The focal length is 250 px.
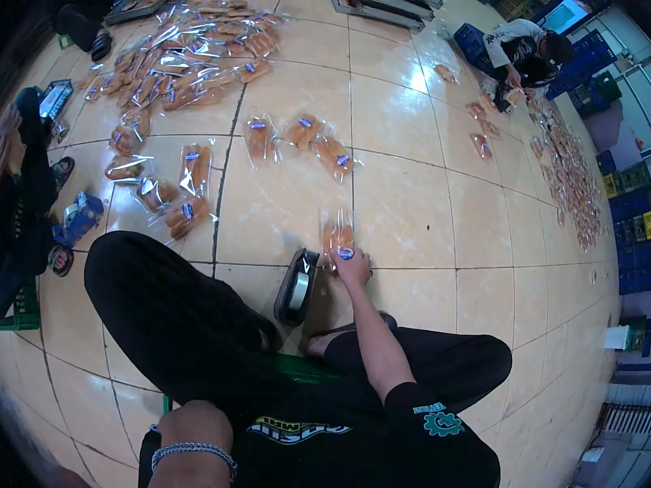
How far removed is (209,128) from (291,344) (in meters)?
0.708

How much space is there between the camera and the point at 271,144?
709 mm

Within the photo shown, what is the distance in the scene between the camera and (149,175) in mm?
608

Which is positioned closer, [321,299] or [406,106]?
[321,299]

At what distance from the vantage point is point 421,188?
843 millimetres

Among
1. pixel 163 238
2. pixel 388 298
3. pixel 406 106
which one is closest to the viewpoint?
pixel 163 238

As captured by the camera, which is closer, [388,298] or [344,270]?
[344,270]

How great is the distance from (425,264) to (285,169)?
55.4cm

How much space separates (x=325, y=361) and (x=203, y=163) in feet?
2.093

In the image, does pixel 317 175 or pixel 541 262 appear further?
pixel 541 262

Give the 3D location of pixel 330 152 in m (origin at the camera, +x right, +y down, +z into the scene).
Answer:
(0.013, -0.288, 0.755)

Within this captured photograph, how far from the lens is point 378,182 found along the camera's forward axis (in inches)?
31.45

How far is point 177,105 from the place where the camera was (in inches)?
25.46

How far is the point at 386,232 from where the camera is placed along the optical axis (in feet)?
2.558

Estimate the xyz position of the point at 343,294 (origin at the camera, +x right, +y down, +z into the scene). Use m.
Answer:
(0.052, 0.148, 0.714)

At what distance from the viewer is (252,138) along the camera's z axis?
0.701 meters

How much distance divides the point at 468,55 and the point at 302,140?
152.5cm

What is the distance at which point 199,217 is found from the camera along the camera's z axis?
2.088 ft

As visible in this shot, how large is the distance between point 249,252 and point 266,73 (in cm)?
68.4

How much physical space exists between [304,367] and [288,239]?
1.165 ft

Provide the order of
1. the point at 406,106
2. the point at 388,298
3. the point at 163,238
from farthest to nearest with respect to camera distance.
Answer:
1. the point at 406,106
2. the point at 388,298
3. the point at 163,238

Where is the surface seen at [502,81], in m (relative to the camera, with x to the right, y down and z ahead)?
(1.078, -1.025, 1.007)

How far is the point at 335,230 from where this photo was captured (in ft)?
2.342
